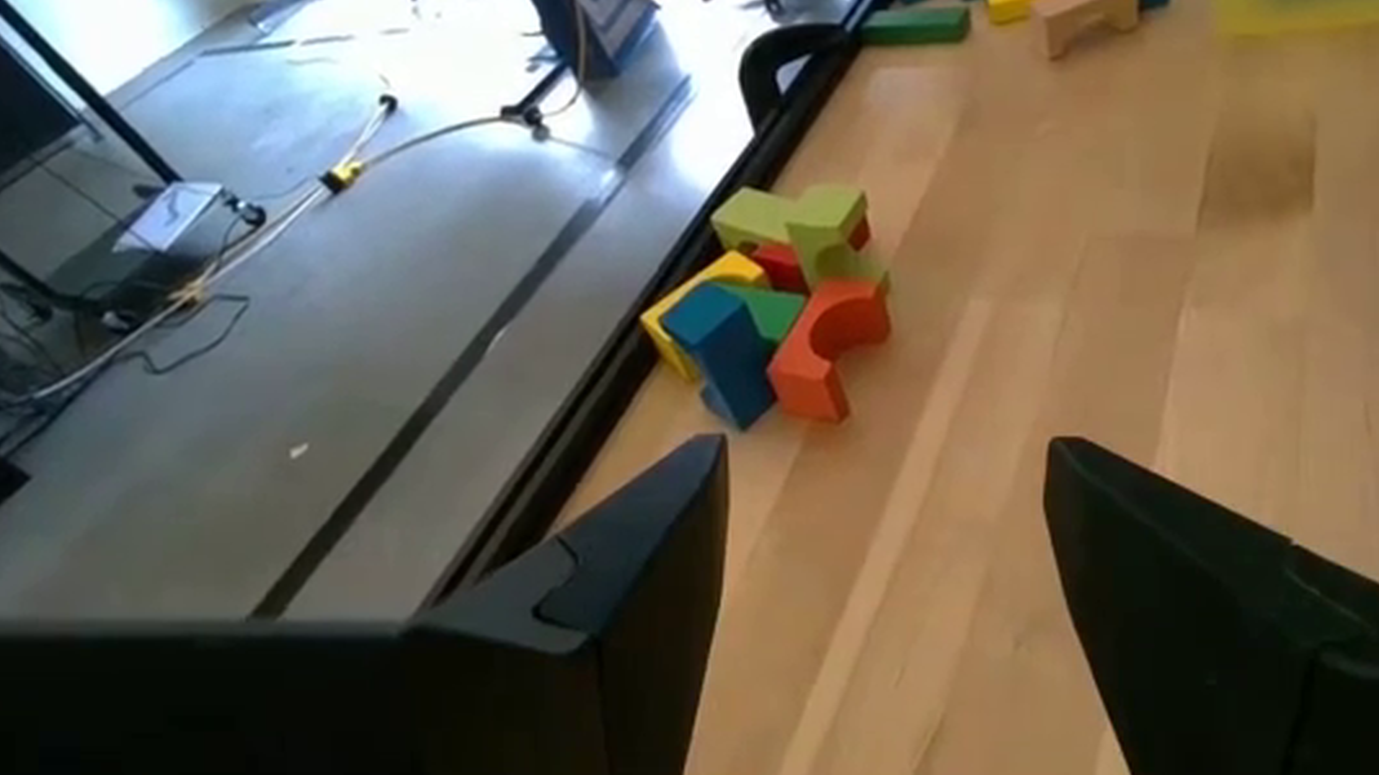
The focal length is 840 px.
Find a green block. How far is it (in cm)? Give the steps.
Position in the image: (918, 27)
Endpoints: (860, 29), (969, 23)
Apparent size = √((969 − 860)² + (29 − 23)²) = 109 px
True size ≈ 7.9 cm
Depth = focal length × true size / apparent size = 840 × 7.9 / 109 = 60.9 cm
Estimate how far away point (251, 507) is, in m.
1.827
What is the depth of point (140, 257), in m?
2.690
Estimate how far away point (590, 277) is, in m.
2.093
